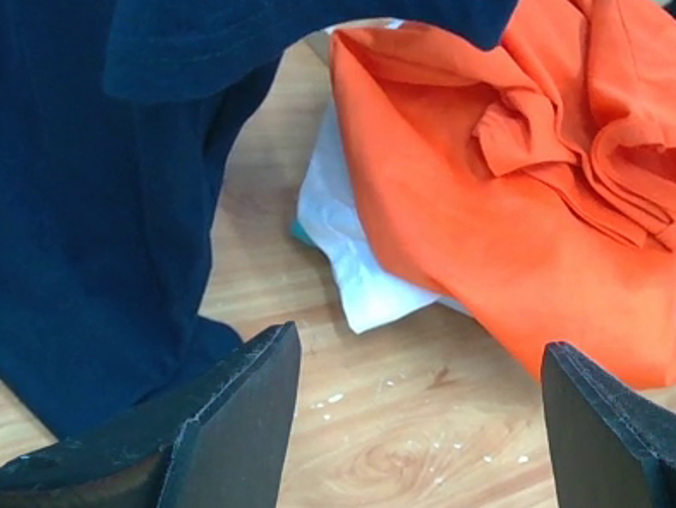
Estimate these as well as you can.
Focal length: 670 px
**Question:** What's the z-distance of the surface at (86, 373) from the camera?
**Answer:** Roughly 33.3 cm.

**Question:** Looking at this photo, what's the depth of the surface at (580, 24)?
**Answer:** Roughly 41.7 cm from the viewpoint.

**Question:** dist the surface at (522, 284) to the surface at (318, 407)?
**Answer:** I'd say 13.4 cm.

